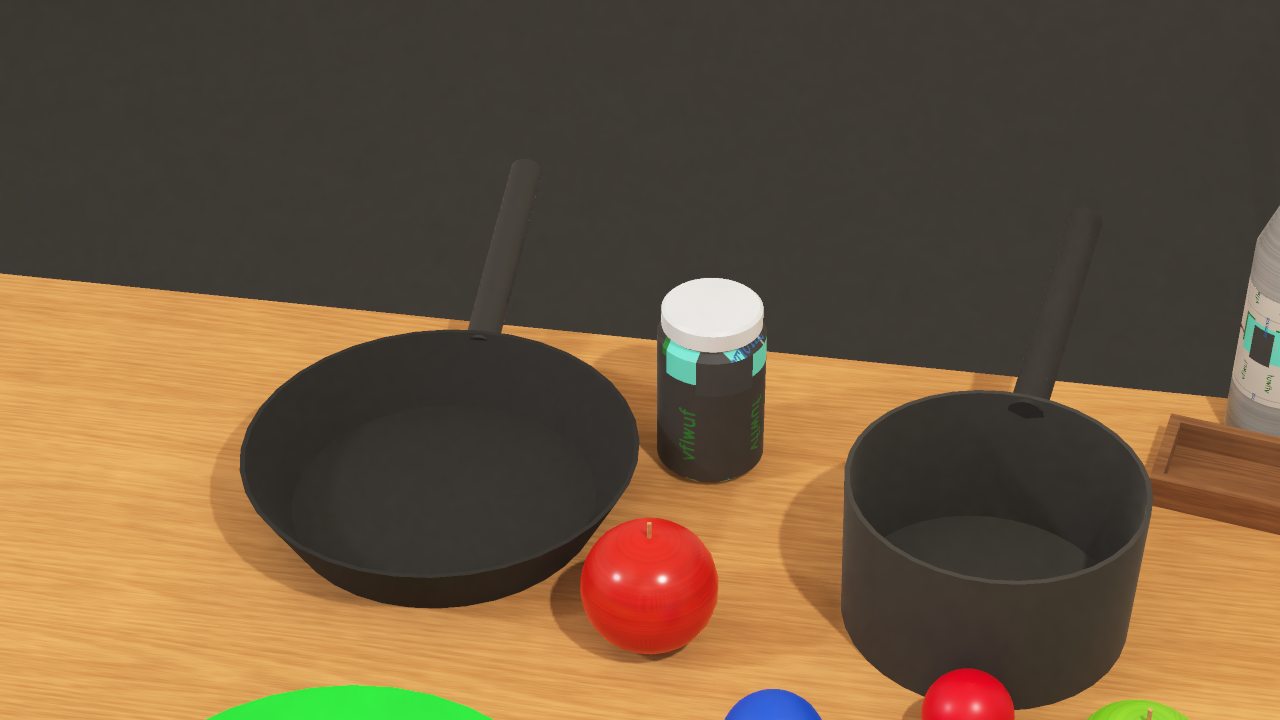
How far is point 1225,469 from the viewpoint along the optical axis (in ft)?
4.725

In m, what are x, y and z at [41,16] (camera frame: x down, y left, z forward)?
(-0.543, 0.946, 3.663)

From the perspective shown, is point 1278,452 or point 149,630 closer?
point 149,630

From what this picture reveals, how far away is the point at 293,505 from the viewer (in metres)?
1.414

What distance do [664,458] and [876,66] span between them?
2170 mm

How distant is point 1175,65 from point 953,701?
2471mm

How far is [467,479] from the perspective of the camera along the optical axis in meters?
1.434

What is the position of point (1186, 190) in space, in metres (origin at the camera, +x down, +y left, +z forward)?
(-0.236, -0.762, 3.232)

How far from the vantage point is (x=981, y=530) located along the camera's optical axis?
4.569 feet

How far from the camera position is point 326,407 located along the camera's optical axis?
146.4cm

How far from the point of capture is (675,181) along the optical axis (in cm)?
325.7

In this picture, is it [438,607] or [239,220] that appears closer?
[438,607]

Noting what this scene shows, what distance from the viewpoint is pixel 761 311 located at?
1.387m

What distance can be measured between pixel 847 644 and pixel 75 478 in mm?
493

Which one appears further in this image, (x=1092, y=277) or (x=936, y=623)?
(x=1092, y=277)

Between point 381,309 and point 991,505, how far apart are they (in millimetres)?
1706

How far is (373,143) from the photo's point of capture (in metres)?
3.344
